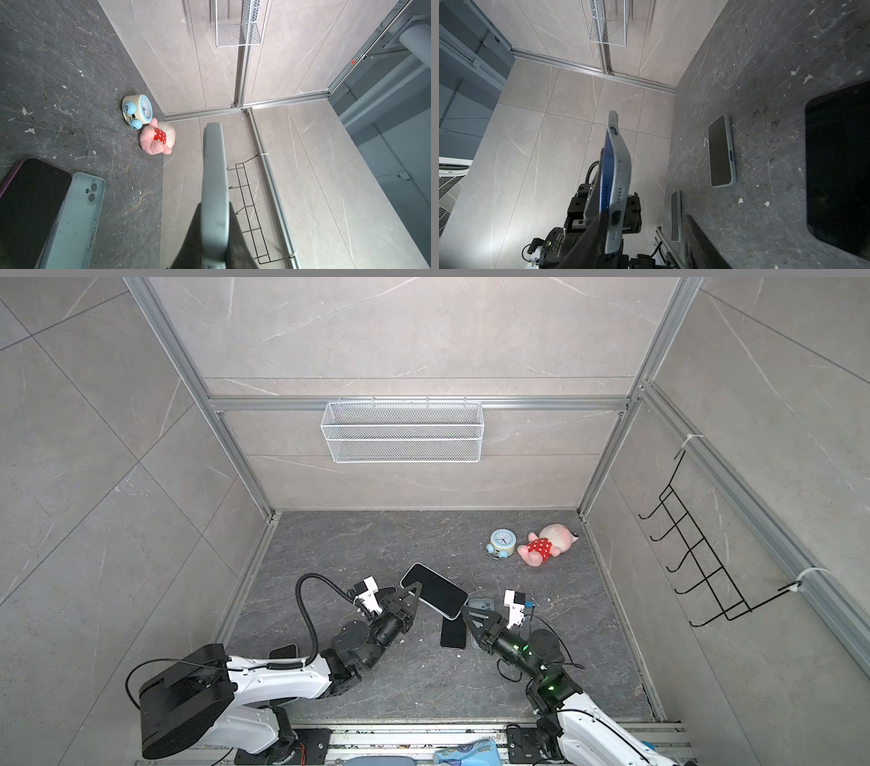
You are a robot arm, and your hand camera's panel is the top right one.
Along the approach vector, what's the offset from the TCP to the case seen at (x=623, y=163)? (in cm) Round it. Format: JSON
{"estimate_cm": 1}
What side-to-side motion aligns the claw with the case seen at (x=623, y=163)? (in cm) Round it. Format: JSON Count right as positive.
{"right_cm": -1}
